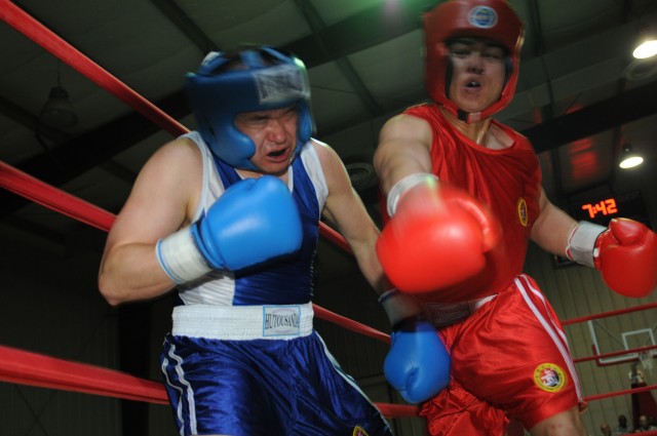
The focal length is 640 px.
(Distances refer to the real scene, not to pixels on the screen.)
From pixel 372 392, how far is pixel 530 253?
3966mm

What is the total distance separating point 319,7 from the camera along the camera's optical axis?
578 cm

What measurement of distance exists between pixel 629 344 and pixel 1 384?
31.2 feet

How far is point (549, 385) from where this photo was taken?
1.65m

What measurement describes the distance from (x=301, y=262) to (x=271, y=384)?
31 cm

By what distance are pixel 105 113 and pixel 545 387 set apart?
5802 millimetres

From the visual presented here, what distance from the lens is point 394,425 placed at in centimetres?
1176

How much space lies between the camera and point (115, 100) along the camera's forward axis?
20.5ft

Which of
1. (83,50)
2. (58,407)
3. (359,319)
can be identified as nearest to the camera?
(83,50)

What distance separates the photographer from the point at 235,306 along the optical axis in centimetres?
140

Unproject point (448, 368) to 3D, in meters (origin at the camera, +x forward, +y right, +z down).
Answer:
(1.71, 0.32, 0.40)

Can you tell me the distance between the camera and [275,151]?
1.43 meters

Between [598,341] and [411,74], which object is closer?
[411,74]

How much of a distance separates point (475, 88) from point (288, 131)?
643 millimetres

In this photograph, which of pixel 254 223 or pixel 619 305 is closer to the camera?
pixel 254 223

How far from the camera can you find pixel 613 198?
986 centimetres

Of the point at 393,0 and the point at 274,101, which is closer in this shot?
the point at 274,101

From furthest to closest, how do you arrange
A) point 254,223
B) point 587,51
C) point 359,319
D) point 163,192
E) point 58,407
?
point 359,319
point 58,407
point 587,51
point 163,192
point 254,223

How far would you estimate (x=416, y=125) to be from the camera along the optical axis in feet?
5.89

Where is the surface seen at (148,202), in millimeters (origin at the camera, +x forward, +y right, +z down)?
(1312, -369, -32)

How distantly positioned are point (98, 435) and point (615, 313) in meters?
9.41

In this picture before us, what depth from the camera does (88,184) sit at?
25.7 ft

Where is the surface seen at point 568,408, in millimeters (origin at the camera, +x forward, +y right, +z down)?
(1640, 613, 488)
